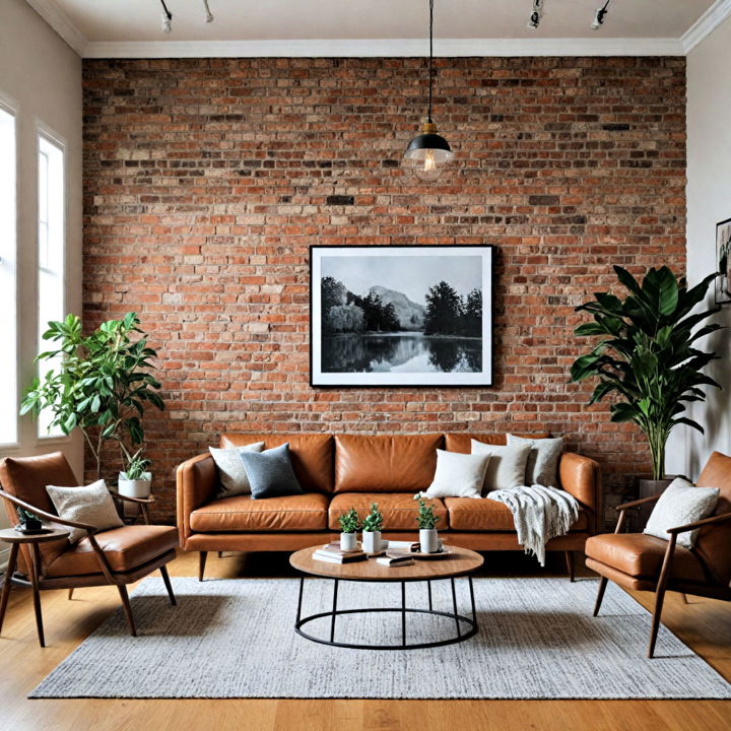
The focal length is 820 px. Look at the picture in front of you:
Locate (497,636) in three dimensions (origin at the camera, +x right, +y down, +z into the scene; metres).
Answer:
(0.69, 1.40, 4.25)

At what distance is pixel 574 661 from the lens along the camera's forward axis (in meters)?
3.87

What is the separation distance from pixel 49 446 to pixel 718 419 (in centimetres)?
491

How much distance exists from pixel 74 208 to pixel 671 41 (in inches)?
194

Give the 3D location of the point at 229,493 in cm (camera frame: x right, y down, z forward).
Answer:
(-97, 92, 588)

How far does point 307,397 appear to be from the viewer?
6.62 metres

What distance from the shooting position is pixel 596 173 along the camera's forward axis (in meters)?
6.61

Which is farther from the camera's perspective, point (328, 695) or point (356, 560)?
point (356, 560)

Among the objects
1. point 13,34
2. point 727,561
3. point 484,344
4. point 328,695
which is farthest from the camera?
point 484,344

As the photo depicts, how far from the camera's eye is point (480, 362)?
21.6 ft

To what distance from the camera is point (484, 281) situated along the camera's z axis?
6.57 meters

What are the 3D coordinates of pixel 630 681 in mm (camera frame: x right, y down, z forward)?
(1172, 1396, 3619)

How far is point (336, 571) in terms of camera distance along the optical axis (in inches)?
158

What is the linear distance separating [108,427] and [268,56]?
10.5 ft

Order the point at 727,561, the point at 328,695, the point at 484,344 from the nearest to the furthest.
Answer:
the point at 328,695 < the point at 727,561 < the point at 484,344

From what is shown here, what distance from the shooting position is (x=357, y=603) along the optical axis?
4828mm

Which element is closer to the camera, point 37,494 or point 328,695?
point 328,695

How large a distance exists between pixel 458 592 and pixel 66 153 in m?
4.38

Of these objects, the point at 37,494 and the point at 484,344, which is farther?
the point at 484,344

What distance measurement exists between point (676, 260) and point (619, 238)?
49cm

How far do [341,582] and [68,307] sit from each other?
305 centimetres

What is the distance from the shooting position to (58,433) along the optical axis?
6.26 meters

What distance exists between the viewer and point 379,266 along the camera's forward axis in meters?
6.60
